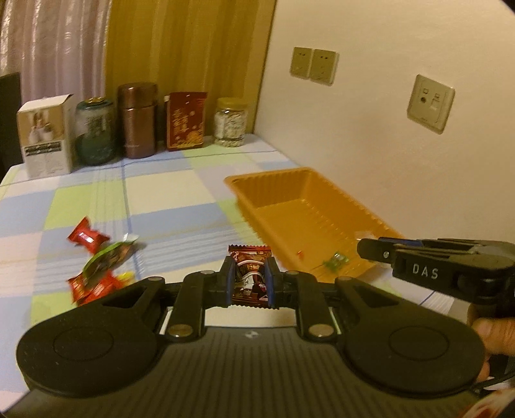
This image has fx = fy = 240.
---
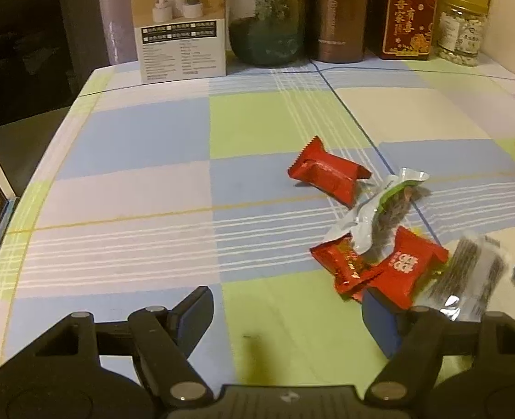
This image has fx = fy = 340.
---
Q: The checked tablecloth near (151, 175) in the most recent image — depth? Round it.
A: About 13 inches.
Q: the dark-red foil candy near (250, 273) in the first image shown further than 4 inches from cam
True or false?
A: True.
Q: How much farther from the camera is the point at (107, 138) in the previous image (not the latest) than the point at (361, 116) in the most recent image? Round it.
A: 4 inches.
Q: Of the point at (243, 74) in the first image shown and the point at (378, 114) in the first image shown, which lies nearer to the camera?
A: The point at (378, 114) in the first image shown.
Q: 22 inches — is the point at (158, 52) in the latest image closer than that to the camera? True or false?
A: True.
